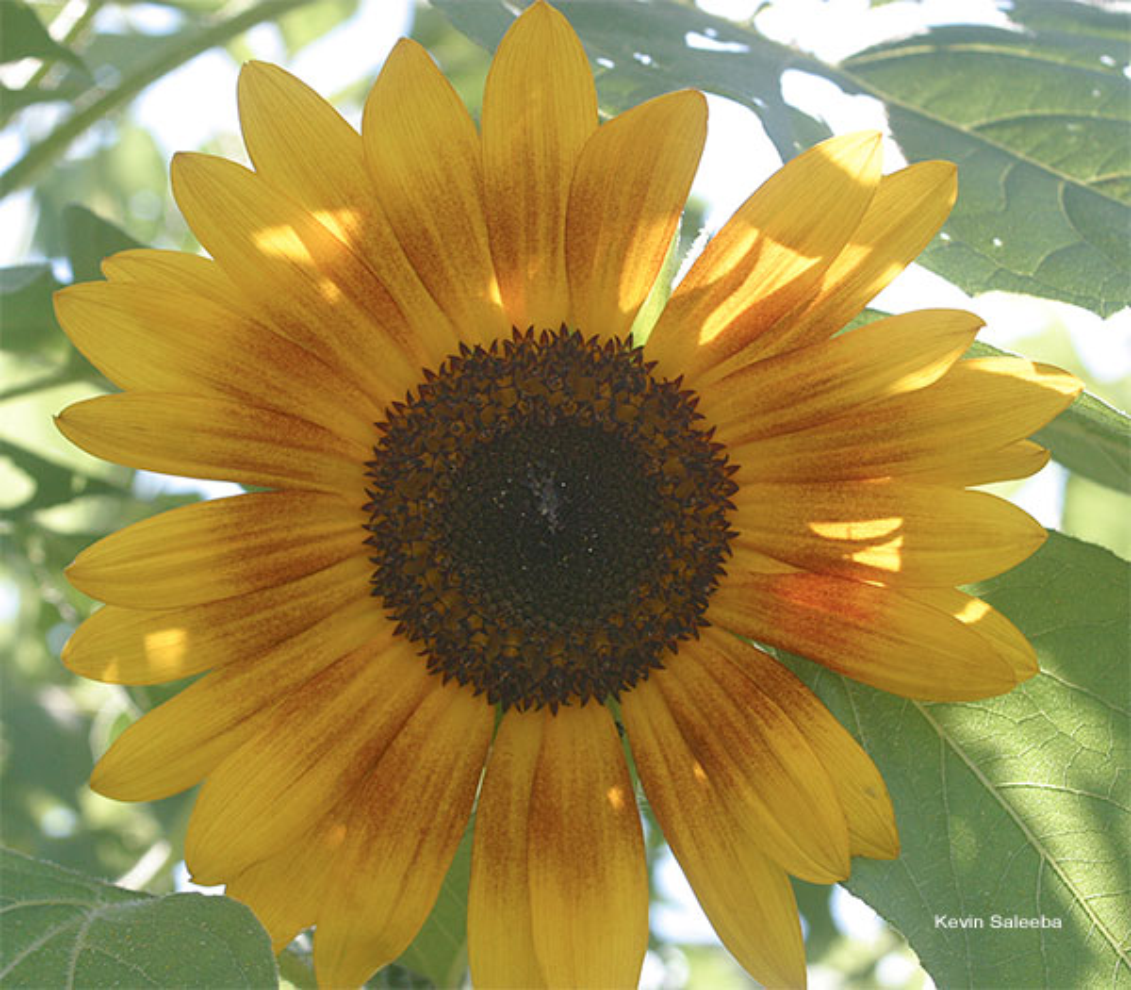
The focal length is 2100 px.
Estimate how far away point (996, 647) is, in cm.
31.8
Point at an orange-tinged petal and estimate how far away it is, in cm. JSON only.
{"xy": [917, 427], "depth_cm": 32.0}
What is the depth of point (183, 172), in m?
0.32
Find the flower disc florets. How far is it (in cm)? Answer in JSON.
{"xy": [549, 517], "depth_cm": 35.1}
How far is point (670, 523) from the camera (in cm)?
34.5
